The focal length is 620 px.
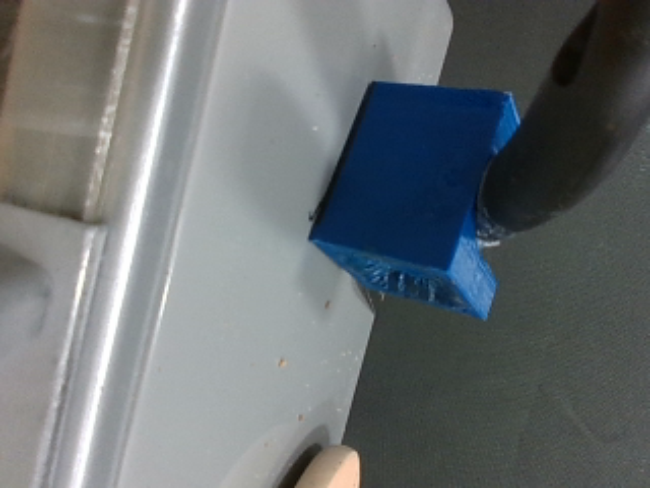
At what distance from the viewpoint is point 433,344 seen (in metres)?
0.413

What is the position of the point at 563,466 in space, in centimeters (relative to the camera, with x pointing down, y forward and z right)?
(13.8, 38.3, 14.0)

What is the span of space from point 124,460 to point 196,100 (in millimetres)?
65

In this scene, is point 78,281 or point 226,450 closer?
point 78,281

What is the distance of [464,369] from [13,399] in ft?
1.110

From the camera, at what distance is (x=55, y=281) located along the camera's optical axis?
0.320 feet

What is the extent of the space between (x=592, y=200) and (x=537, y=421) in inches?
5.54

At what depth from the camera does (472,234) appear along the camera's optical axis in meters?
0.149

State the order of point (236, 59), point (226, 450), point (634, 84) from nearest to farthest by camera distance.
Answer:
point (634, 84), point (236, 59), point (226, 450)

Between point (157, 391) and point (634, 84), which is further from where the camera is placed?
point (157, 391)

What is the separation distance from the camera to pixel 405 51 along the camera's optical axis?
0.632 ft

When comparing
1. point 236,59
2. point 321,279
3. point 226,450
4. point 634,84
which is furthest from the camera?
point 321,279

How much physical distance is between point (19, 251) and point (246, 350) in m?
0.062

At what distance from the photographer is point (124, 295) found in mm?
101

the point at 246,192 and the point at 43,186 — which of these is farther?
the point at 246,192

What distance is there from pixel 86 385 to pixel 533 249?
337mm

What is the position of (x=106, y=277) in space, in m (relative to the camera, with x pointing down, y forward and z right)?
(0.006, 0.098, -0.036)

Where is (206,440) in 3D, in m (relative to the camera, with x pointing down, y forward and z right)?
(0.045, 0.141, -0.029)

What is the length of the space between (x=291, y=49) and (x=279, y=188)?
0.030 m

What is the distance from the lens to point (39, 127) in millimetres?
94

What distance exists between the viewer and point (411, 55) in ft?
0.656

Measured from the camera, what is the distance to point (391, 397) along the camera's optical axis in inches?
16.62

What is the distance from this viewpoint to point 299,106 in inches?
5.27
